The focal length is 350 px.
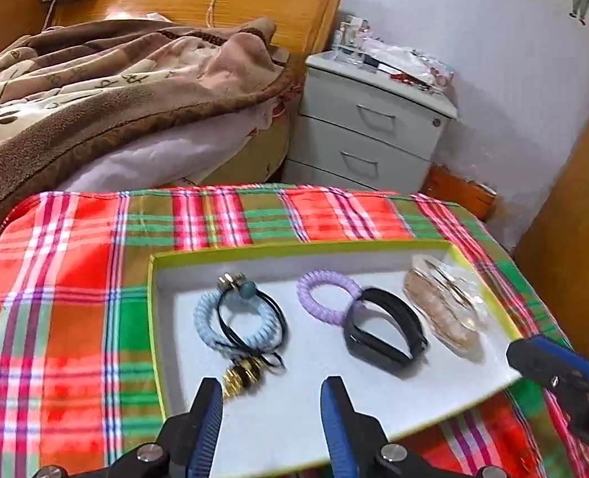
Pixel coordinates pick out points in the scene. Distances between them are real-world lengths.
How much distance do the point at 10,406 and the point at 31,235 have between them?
0.166m

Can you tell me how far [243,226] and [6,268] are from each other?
8.50 inches

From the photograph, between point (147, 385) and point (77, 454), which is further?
point (147, 385)

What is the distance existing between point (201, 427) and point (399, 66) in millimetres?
1072

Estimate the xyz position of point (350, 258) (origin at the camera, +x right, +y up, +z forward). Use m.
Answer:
(0.048, -0.015, 0.288)

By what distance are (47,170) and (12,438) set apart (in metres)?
0.342

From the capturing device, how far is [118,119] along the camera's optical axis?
45.6cm

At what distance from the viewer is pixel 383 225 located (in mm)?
367

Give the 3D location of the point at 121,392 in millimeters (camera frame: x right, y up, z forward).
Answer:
(-101, -87, 168)

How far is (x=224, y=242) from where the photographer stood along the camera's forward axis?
28.9 centimetres

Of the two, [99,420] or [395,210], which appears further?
[395,210]

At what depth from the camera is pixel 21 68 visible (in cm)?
73.4

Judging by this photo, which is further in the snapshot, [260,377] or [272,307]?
[272,307]

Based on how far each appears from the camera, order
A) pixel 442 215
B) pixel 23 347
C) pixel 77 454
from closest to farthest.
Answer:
pixel 77 454, pixel 23 347, pixel 442 215

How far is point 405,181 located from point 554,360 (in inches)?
32.76

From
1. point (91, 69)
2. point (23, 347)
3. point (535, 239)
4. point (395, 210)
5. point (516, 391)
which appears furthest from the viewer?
point (535, 239)

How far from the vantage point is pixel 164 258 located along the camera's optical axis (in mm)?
222

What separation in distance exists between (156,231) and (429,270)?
9.10 inches

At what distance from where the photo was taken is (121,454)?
13.9cm

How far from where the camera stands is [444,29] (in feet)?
3.407

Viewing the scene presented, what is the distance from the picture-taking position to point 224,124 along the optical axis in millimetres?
608

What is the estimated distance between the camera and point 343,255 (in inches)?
11.17

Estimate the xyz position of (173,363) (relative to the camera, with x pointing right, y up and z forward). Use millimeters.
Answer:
(-74, -75, 192)
